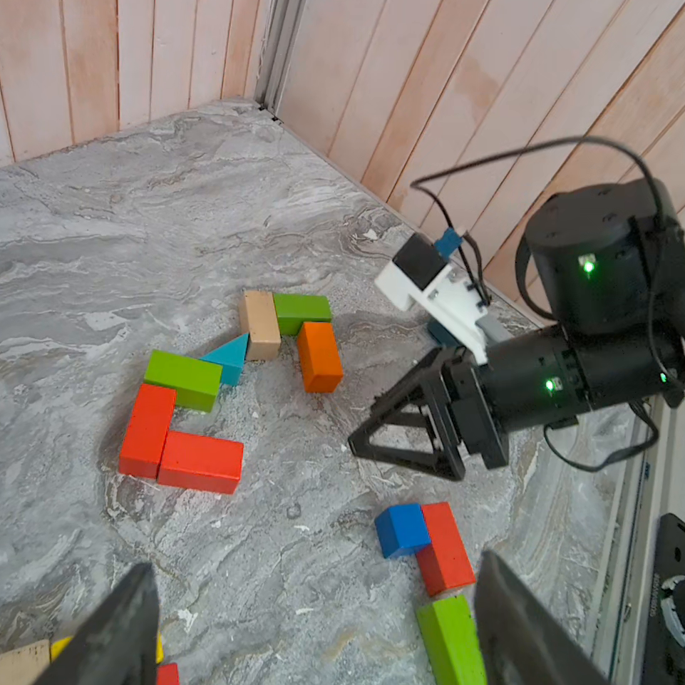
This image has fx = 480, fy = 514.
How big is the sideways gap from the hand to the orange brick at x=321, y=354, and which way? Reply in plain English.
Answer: To be in line with the orange brick at x=321, y=354, the fingertips should slide 5mm to the right.
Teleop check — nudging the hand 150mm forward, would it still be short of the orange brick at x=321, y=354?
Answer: Yep.
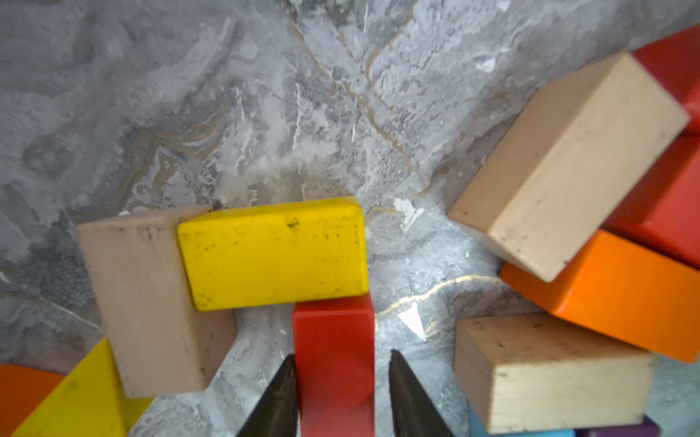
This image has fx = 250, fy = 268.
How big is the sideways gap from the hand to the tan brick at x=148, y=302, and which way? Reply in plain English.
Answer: To be in line with the tan brick at x=148, y=302, the fingertips should slide 61mm to the left.
